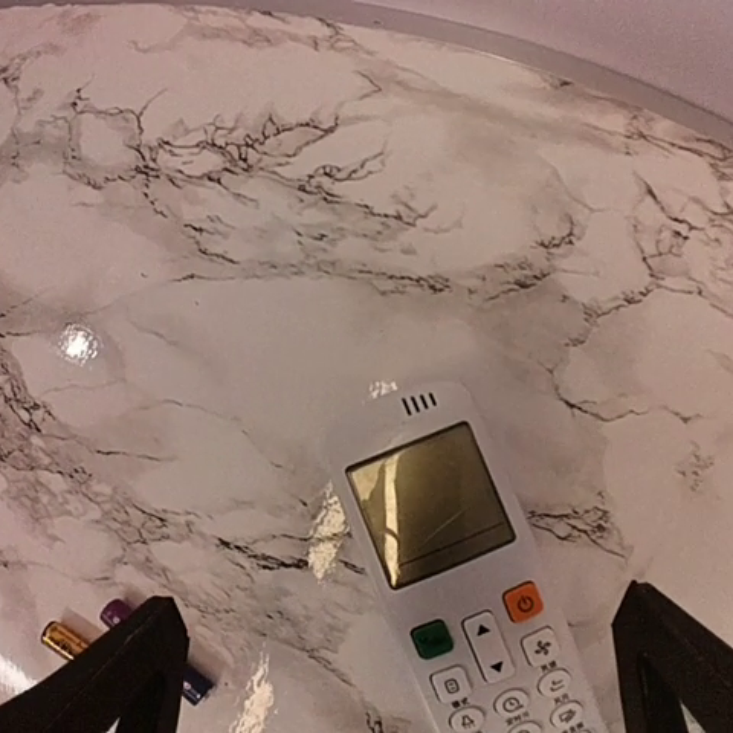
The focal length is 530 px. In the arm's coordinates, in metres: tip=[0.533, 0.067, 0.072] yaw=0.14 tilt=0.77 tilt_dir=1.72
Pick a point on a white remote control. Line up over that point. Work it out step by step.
White remote control: at (439, 526)
Going straight down, the gripper lands at: (401, 598)
Gap right in the picture: about 0.010 m
Gap up in the picture: about 0.020 m
Picture right, in the arm's axes = (cos(yaw), sin(yaw)) = (cos(0.14), sin(0.14)) = (0.990, 0.140)
Picture up, in the arm's axes = (-sin(yaw), cos(yaw)) = (-0.140, 0.990)
Move = gap right * picture right + gap up * picture up = 0.010 * (0.990, 0.140) + 0.020 * (-0.140, 0.990) = (0.007, 0.021) m
New position = tip + move = (0.533, 0.067) + (0.007, 0.021) = (0.540, 0.088) m
Length of the move = sqrt(0.007^2 + 0.021^2) = 0.022 m
Lined up before moving (within 0.02 m)? 0.022 >= 0.02, so no
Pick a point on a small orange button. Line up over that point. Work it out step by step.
Small orange button: at (523, 602)
Going straight down, the gripper lands at: (401, 598)
Gap right in the picture: about 0.033 m
Gap up in the picture: about -0.003 m
Picture right, in the arm's axes = (cos(yaw), sin(yaw)) = (cos(0.14), sin(0.14)) = (0.990, 0.140)
Picture up, in the arm's axes = (-sin(yaw), cos(yaw)) = (-0.140, 0.990)
Move = gap right * picture right + gap up * picture up = 0.033 * (0.990, 0.140) + (-0.003) * (-0.140, 0.990) = (0.033, 0.002) m
New position = tip + move = (0.533, 0.067) + (0.033, 0.002) = (0.566, 0.069) m
Length of the move = sqrt(0.033^2 + 0.002^2) = 0.033 m
Lined up before moving (within 0.02 m)? 0.033 >= 0.02, so no
